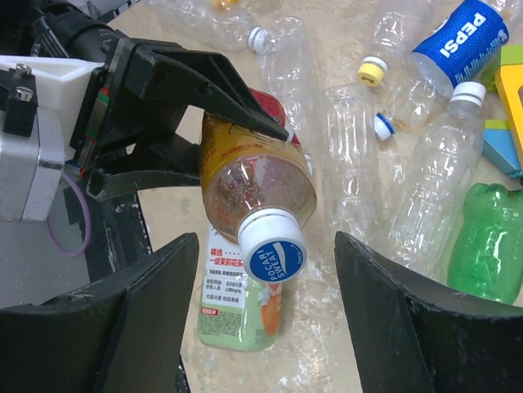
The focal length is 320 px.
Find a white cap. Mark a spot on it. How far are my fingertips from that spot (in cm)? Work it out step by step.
Where the fingertips would meet: at (264, 240), depth ≈ 14.9 cm
White cap: at (271, 243), depth ≈ 13.8 cm
Ahead = object depth − fingertip depth = 13.8 − 14.9 = -1.1 cm
Right of the fingertips ≈ 0.3 cm
Down from the fingertips ≈ 0.0 cm
Distance = √(ahead² + right² + down²) = √((-1.1)² + 0.3² + 0.0²) = 1.1 cm
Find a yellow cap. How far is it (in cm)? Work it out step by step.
Location: (371, 74)
Edges: (359, 69), (381, 80)
Size in the image = √((381 − 359)² + (80 − 69)²) = 25 px
Actual size ≈ 2.8 cm
Distance from the camera = focal length × actual size ÷ size in the image = 320 × 2.8 ÷ 25 = 35.8 cm
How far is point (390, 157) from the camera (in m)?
0.38
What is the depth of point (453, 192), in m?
0.31
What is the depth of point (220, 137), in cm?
19.1
